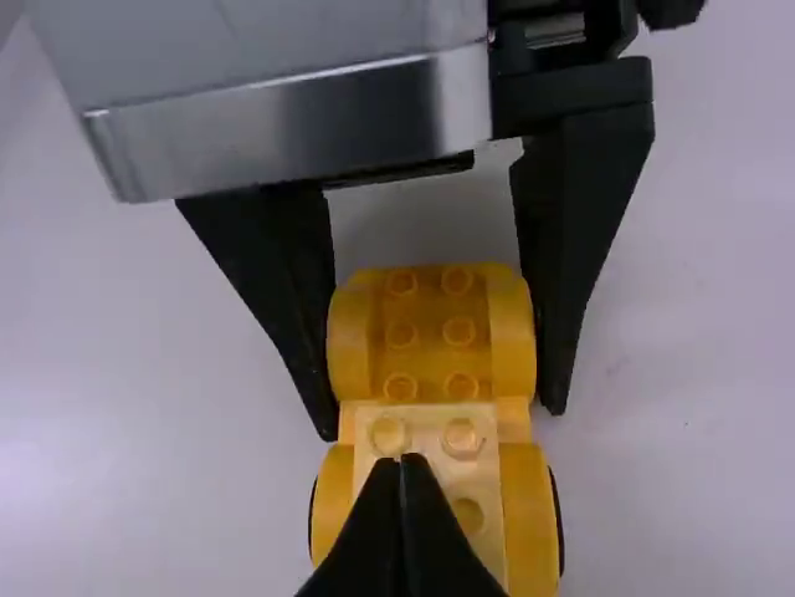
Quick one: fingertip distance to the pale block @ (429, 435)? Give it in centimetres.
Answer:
The pale block @ (429, 435) is 1.5 cm away.
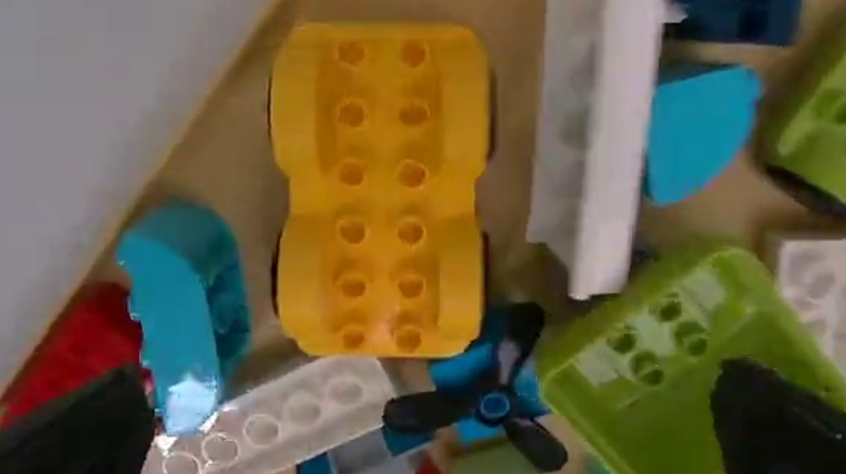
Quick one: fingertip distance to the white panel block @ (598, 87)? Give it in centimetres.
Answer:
The white panel block @ (598, 87) is 8.3 cm away.
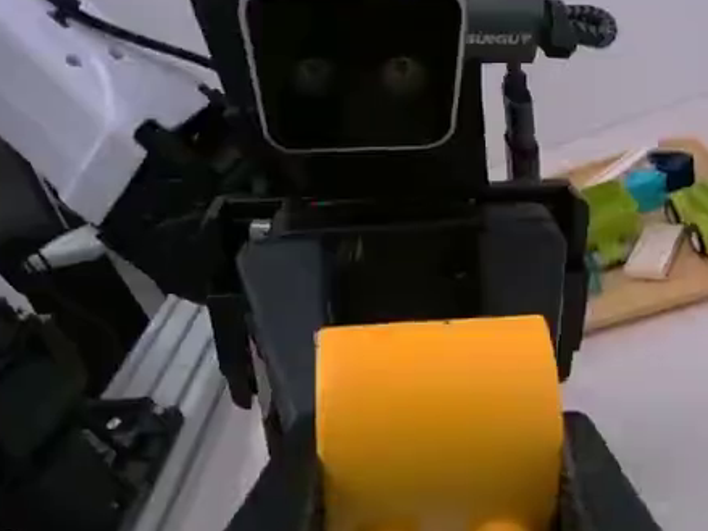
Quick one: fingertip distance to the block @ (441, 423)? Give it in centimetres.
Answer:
The block @ (441, 423) is 1.7 cm away.
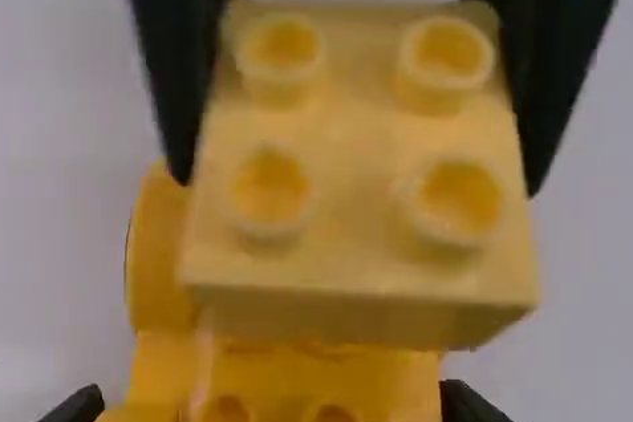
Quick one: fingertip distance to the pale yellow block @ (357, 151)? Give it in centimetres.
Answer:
The pale yellow block @ (357, 151) is 6.1 cm away.
